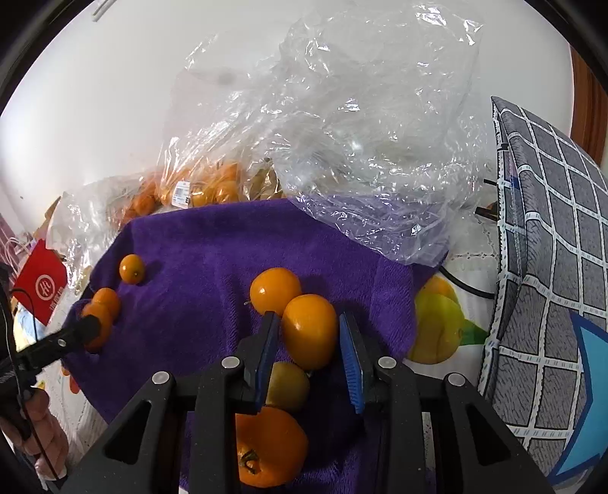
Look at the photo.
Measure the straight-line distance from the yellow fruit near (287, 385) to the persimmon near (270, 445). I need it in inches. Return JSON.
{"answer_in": 1.3}
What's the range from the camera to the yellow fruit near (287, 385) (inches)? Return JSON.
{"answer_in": 4.0}
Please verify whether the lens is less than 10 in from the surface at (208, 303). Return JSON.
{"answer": true}
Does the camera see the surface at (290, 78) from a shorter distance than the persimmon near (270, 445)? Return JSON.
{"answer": false}
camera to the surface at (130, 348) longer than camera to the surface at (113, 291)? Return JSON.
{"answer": false}
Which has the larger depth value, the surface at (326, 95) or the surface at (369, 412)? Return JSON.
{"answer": "surface at (326, 95)"}
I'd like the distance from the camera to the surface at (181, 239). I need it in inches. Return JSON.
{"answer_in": 9.1}
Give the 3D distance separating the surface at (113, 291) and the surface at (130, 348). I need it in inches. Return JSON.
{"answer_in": 2.9}
